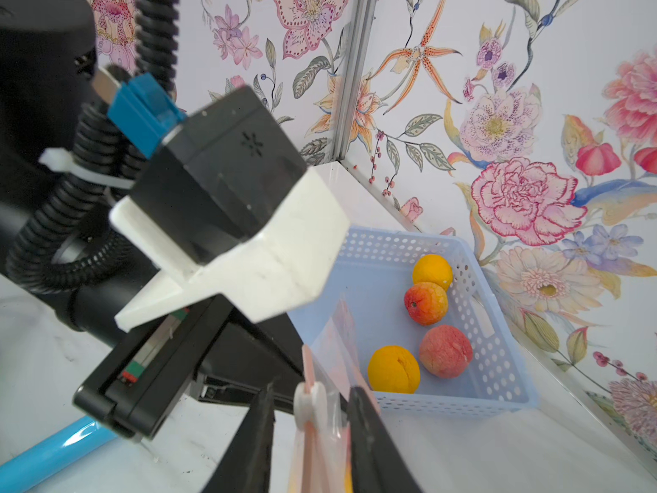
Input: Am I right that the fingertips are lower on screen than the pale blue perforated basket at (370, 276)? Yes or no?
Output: yes
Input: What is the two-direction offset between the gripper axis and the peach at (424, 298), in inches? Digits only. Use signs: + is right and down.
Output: (6.9, 6.9)
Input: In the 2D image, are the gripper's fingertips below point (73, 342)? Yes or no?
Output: yes
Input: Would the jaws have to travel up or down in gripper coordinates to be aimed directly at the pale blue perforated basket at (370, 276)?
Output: down
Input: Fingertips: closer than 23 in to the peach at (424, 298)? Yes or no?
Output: yes
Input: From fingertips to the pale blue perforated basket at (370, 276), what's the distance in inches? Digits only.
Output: 17.2
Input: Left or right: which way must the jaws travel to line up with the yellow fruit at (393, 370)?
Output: right
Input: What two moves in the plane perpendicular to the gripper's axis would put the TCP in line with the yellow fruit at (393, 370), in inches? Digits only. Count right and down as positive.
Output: (4.1, 8.0)
